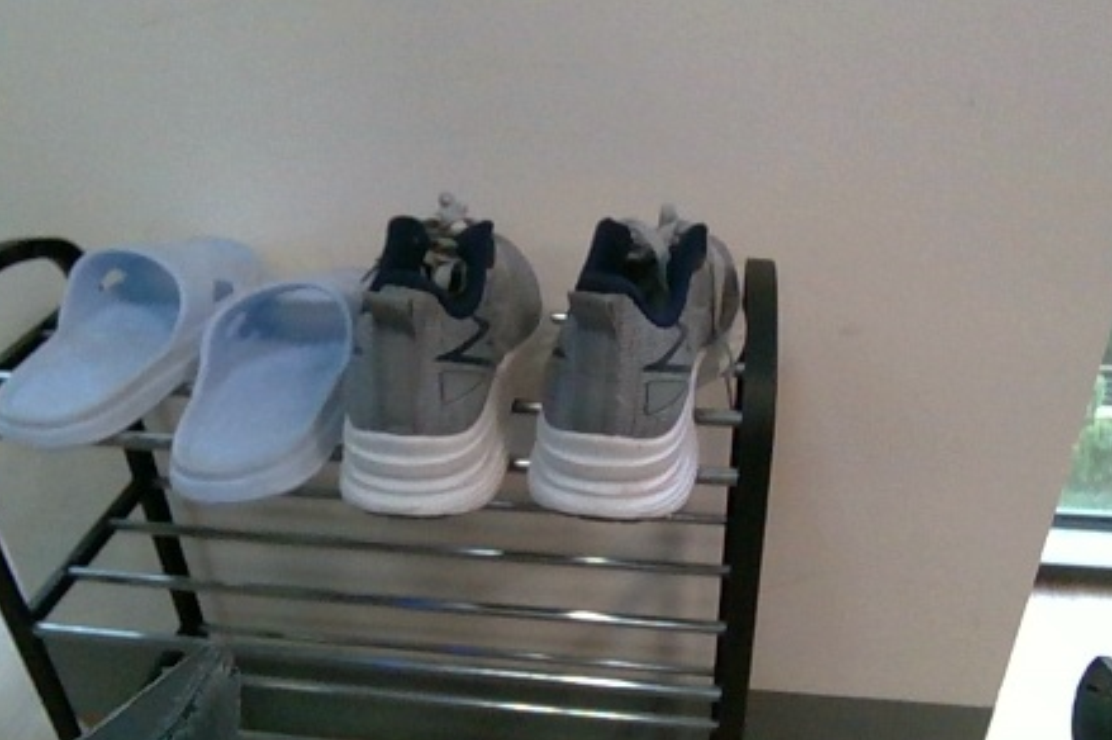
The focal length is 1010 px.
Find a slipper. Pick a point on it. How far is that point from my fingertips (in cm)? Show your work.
Where the fingertips would meet: pixel (654, 682), depth ≈ 10.0 cm
Slipper: pixel (138, 305), depth ≈ 57.3 cm
Ahead = object depth − fingertip depth = 57.3 − 10.0 = 47.3 cm
Right of the fingertips ≈ -25.7 cm
Down from the fingertips ≈ -10.8 cm
Straight-line distance = √(ahead² + right² + down²) = √(47.3² + (-25.7)² + (-10.8)²) = 54.9 cm
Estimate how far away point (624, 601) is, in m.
0.836
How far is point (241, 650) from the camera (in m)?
0.870
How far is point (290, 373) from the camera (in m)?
0.551
